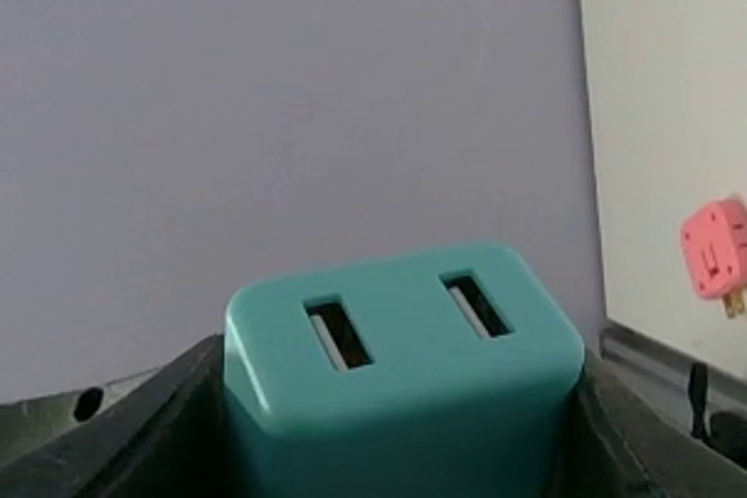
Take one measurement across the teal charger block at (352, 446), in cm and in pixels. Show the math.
Real size ≈ 3.9 cm
Edge pixels: (235, 470), (566, 404)
Size in the image = √((566 - 235)² + (470 - 404)²) = 338 px
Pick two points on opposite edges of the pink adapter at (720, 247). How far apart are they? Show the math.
Real size ≈ 7.8 cm
Edge pixels: (707, 202), (739, 313)
Size in the image = √((739 - 707)² + (313 - 202)²) = 116 px
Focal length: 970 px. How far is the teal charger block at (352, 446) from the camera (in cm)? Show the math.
Depth = focal length × real size / size in the image = 970 × 3.9 / 338 = 11.2 cm
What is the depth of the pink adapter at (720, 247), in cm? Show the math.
Depth = focal length × real size / size in the image = 970 × 7.8 / 116 = 65.2 cm
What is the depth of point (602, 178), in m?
0.825
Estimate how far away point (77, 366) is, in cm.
75.4
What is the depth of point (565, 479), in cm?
13.8
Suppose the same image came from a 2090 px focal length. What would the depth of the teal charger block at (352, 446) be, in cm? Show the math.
Depth = focal length × real size / size in the image = 2090 × 3.9 / 338 = 24.1 cm
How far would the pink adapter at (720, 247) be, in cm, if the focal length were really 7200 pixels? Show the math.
Depth = focal length × real size / size in the image = 7200 × 7.8 / 116 = 484.1 cm
